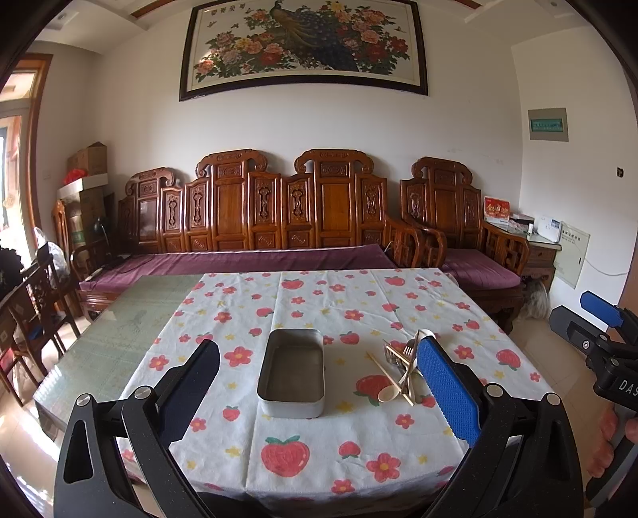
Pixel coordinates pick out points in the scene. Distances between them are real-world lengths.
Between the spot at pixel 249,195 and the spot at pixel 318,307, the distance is 3.6 ft.
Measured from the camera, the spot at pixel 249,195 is 5.0 ft away.
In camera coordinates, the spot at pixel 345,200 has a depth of 5.1 ft.
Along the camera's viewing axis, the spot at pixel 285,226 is 5.1 ft out.
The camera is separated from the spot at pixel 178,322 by 2.1 ft.
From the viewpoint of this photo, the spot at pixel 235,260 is 4.6 ft away.
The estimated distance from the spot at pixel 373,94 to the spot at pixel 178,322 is 5.7 ft.
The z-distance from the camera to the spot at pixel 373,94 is 4.4 ft.
